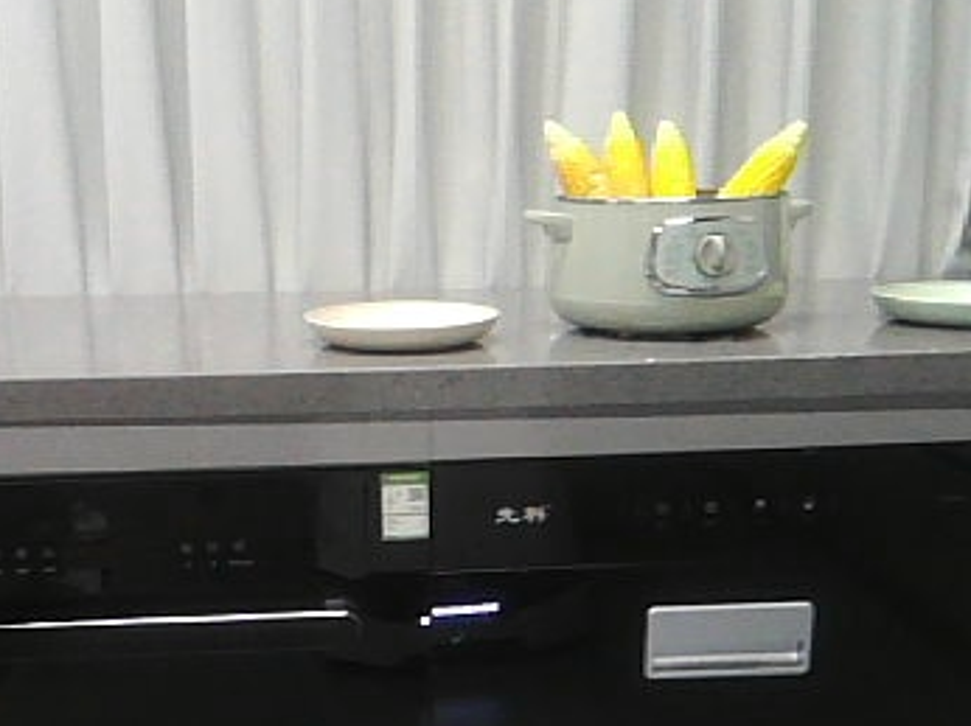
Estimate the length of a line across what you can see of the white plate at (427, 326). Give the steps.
Actual span ≈ 17.7 cm
Edges: (310, 326), (495, 326)
Span in the image = 495 − 310 = 185 px
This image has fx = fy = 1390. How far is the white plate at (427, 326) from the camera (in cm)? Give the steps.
Distance from the camera = focal length × actual span / span in the image = 1390 × 17.7 / 185 = 133.0 cm
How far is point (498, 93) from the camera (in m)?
1.76
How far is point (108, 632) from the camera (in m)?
1.28
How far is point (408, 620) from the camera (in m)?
1.31
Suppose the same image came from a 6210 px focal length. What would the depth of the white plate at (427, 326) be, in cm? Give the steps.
Distance from the camera = focal length × actual span / span in the image = 6210 × 17.7 / 185 = 594.1 cm
